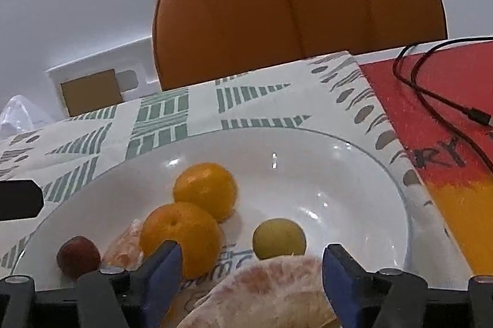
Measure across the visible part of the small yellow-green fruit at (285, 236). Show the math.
True size ≈ 2.6 cm
Edges: (252, 241), (304, 234)
Size in the image = √((304 − 252)² + (241 − 234)²) = 52 px
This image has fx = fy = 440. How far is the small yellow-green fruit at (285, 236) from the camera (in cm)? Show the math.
Distance = focal length × true size / size in the image = 440 × 2.6 / 52 = 22.0 cm
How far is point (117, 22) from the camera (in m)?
1.580
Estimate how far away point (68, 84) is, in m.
1.629
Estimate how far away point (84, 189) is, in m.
0.266
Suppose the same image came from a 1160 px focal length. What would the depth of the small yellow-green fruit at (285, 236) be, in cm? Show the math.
Distance = focal length × true size / size in the image = 1160 × 2.6 / 52 = 58.0 cm
